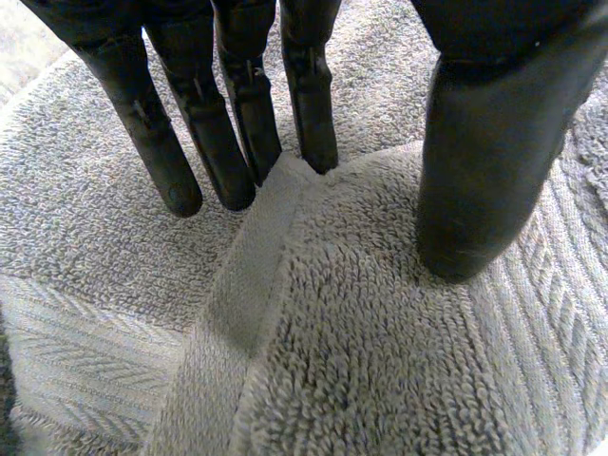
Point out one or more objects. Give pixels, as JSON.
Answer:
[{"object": "towel", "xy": [361, 361]}]

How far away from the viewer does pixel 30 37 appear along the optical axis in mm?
499
